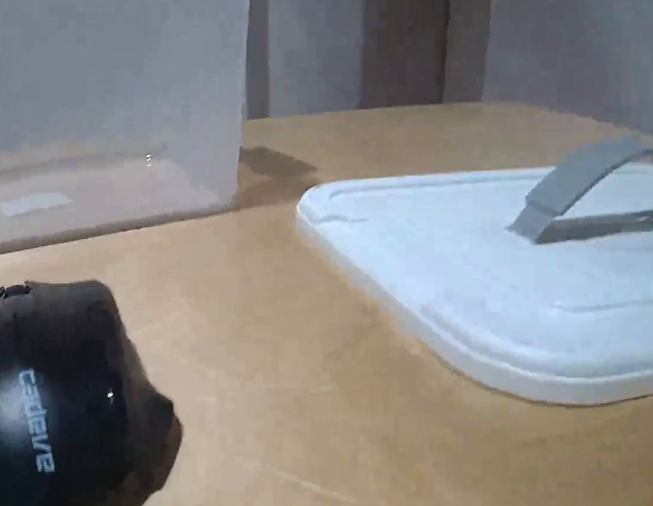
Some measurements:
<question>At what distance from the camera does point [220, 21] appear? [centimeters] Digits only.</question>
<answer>29.8</answer>
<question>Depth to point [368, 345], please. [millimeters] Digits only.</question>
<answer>210</answer>
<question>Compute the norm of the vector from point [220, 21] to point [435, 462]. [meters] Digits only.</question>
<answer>0.240</answer>
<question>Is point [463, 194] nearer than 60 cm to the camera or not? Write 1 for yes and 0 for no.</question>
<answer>1</answer>
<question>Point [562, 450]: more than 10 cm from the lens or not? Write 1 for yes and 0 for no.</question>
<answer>1</answer>
